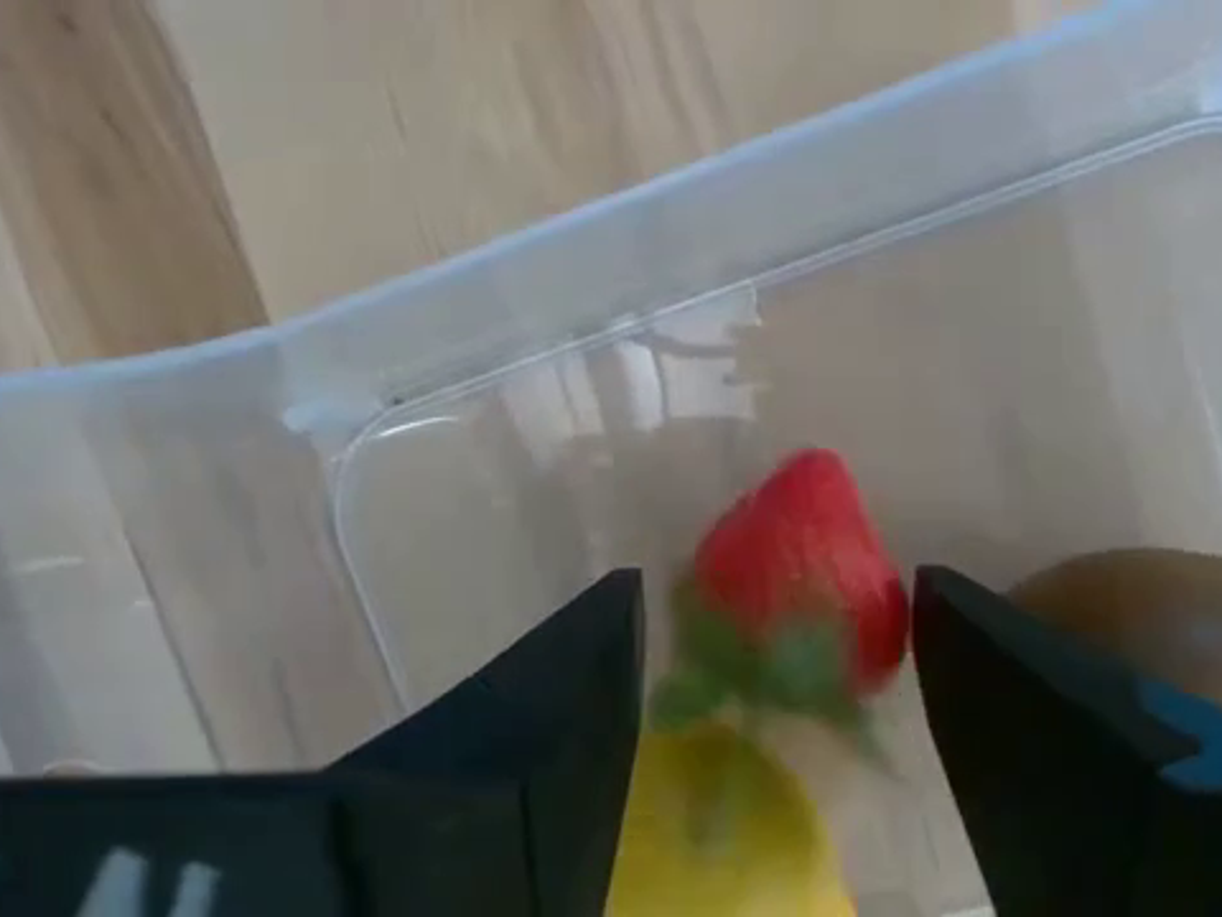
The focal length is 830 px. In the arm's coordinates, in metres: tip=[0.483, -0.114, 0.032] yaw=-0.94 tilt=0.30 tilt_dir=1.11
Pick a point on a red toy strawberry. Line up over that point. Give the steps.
Red toy strawberry: pixel (800, 574)
Where the gripper would land: (790, 600)
Offset right in the image ≈ 0.002 m
Offset up in the image ≈ 0.004 m
Image right, in the arm's axes = (cos(yaw), sin(yaw)) = (cos(-0.94), sin(-0.94)) = (0.590, -0.808)
Image up, in the arm's axes = (-sin(yaw), cos(yaw)) = (0.808, 0.590)
Move = offset right * image right + offset up * image up = 0.002 * (0.590, -0.808) + 0.004 * (0.808, 0.590) = (0.004, 0.001) m
New position = tip + move = (0.483, -0.114) + (0.004, 0.001) = (0.487, -0.113) m
Distance to move = sqrt(0.004^2 + 0.001^2) = 0.004 m
Lined up to begin with (within 0.02 m)? 0.004 < 0.02, so yes
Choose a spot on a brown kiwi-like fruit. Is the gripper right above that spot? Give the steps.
Brown kiwi-like fruit: pixel (1179, 625)
Where the gripper would land: (790, 600)
Offset right in the image ≈ 0.047 m
Offset up in the image ≈ 0.000 m
Image right, in the arm's axes = (cos(yaw), sin(yaw)) = (cos(-0.94), sin(-0.94)) = (0.590, -0.808)
Image up, in the arm's axes = (-sin(yaw), cos(yaw)) = (0.808, 0.590)
Move = offset right * image right + offset up * image up = 0.047 * (0.590, -0.808) + 0.000 * (0.808, 0.590) = (0.028, -0.038) m
New position = tip + move = (0.483, -0.114) + (0.028, -0.038) = (0.511, -0.152) m
Distance to move = sqrt(0.028^2 + (-0.038)^2) = 0.047 m
Lined up (within 0.02 m)? 0.047 >= 0.02, so no
